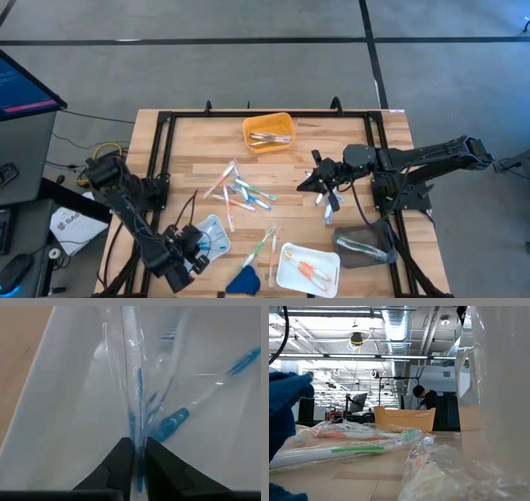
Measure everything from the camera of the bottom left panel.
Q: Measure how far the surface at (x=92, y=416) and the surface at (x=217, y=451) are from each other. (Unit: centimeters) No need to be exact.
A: 9 cm
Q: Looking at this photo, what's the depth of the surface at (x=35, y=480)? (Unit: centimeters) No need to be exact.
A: 15 cm
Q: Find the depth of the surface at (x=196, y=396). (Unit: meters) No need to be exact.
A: 0.16 m
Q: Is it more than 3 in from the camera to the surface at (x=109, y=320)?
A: yes
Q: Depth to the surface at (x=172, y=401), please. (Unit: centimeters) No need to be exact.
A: 15 cm
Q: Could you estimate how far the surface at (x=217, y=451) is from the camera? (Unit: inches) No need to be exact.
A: 6 in
